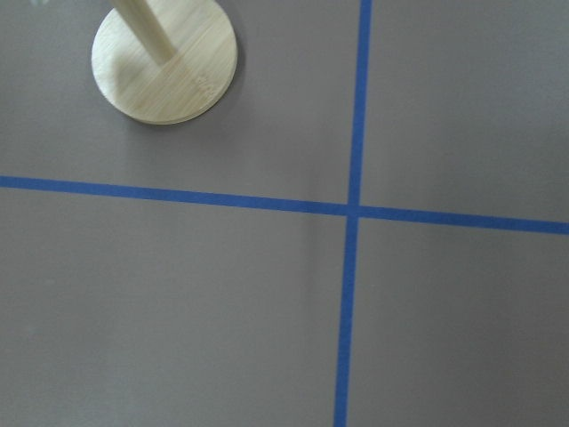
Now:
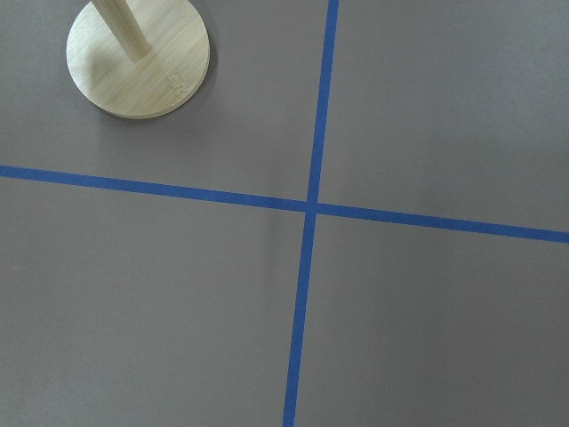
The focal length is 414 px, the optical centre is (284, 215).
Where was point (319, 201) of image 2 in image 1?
[361, 203]
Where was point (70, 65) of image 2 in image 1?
[96, 73]
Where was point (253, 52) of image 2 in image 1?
[284, 47]
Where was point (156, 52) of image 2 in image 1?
[181, 55]
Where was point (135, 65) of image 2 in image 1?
[161, 69]
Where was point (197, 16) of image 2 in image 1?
[223, 15]
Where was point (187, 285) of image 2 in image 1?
[222, 298]
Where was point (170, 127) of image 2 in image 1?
[199, 132]
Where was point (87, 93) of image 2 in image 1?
[114, 101]
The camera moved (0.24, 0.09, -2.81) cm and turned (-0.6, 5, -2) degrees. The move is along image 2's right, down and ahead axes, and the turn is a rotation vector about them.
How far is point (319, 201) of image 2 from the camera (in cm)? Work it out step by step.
Match in image 1: (361, 203)
Lens distortion: small
Corrected for the turn = (361, 203) rotated by (0.6, -5, 2) degrees = (325, 201)
Disparity in x = 325 - 319 = 6 px, too small to triangulate
Depth ~ 37.9 cm
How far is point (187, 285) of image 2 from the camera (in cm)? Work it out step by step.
Match in image 1: (222, 298)
Lens distortion: small
Corrected for the turn = (222, 298) rotated by (0.6, -5, 2) degrees = (182, 292)
Disparity in y = 292 - 285 = 7 px, too small to triangulate
Depth ~ 36.8 cm
